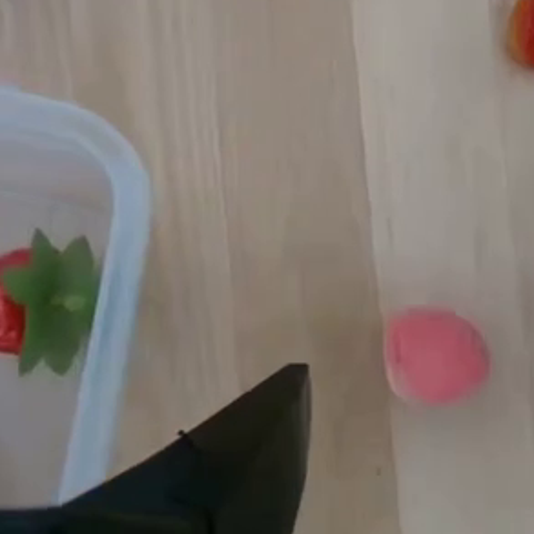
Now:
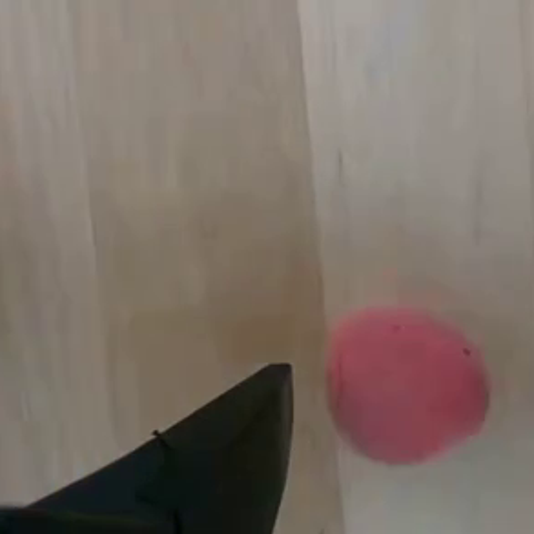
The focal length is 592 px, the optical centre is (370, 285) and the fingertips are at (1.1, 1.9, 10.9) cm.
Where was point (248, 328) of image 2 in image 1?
[330, 328]
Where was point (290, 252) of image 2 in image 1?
[357, 281]
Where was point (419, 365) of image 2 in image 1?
[446, 343]
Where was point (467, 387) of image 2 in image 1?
[476, 357]
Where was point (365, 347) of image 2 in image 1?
[412, 330]
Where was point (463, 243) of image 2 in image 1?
[470, 270]
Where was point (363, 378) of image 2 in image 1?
[412, 350]
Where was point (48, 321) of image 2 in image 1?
[198, 327]
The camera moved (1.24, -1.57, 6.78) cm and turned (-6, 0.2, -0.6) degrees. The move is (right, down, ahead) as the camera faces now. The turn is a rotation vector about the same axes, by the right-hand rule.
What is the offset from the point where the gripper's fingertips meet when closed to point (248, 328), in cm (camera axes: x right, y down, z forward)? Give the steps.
Match in image 1: (330, 328)
Lens distortion: small
With the camera's turn undone = (330, 328) rotated by (6, -0.2, 0.6) degrees = (328, 265)
Parallax in x = 328 - 248 = 80 px
Pixels from centre = 328 - 370 = -42 px
Depth = (focal length · move right - pixels from centre · move ahead) / parallax = (592 · 1.24 - (-42) · 6.78) / 80 = (734.08 - (-284.76)) / 80 = 1018.84 / 80 = 12.7 cm
Right of the camera = (x - centre x) · depth / focal length = (248 - 370) · 12.7 / 592 = -2.6 cm
Down from the camera = (y - centre y) · depth / focal length = (328 - 285) · 12.7 / 592 = 0.9 cm
From the fingertips = (right, down, depth) - fingertips = (-2.6, 0.9, 12.7) - (1.1, 1.9, 10.9) = (-3.7, -1.0, 1.8) cm
Would closing now pinch that exact spot? no
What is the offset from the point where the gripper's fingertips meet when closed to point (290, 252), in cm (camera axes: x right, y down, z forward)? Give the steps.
Match in image 1: (357, 281)
Lens distortion: small
With the camera's turn undone = (357, 281) rotated by (6, -0.2, 0.6) degrees = (355, 219)
Parallax in x = 355 - 290 = 65 px
Pixels from centre = 355 - 370 = -15 px
Depth = (focal length · move right - pixels from centre · move ahead) / parallax = (592 · 1.24 - (-15) · 6.78) / 65 = (734.08 - (-101.7)) / 65 = 835.78 / 65 = 12.9 cm
Right of the camera = (x - centre x) · depth / focal length = (290 - 370) · 12.9 / 592 = -1.7 cm
Down from the camera = (y - centre y) · depth / focal length = (252 - 285) · 12.9 / 592 = -0.7 cm
From the fingertips = (right, down, depth) - fingertips = (-1.7, -0.7, 12.9) - (1.1, 1.9, 10.9) = (-2.8, -2.6, 2.0) cm
Would closing now pinch that exact spot? no
